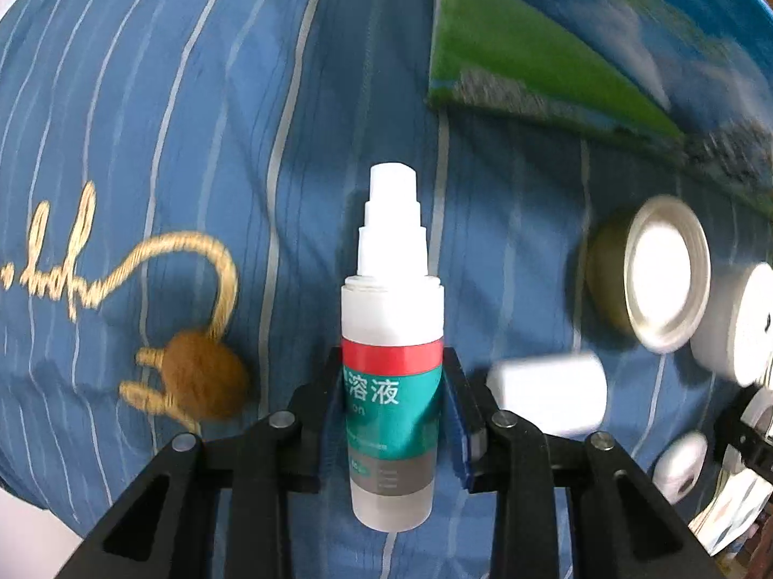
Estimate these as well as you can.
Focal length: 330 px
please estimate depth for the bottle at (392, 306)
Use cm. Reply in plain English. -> Seen from the camera, the bottle at (392, 306) lies at a depth of 8.9 cm.
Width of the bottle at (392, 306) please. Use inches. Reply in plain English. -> Measured across, the bottle at (392, 306) comes to 1.2 in.
